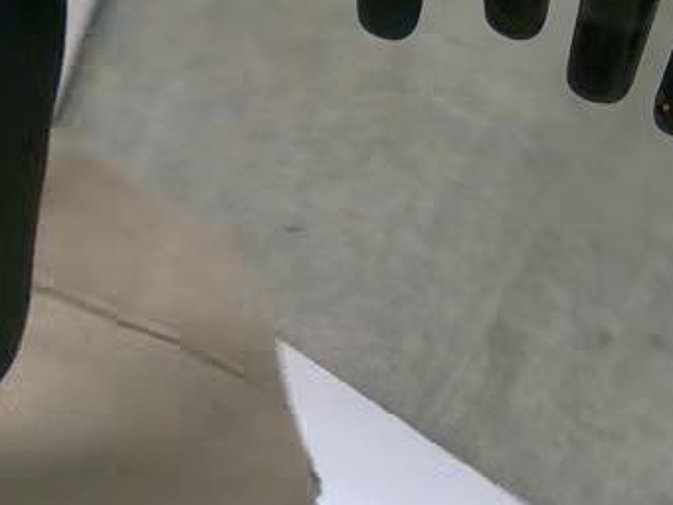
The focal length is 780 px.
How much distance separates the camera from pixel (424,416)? 680 mm
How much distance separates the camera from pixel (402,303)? 700 mm
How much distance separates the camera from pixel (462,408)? 664 mm
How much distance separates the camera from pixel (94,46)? 927 mm
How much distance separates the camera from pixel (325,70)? 763 mm
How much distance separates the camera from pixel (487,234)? 666 mm
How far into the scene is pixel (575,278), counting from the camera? 625 mm
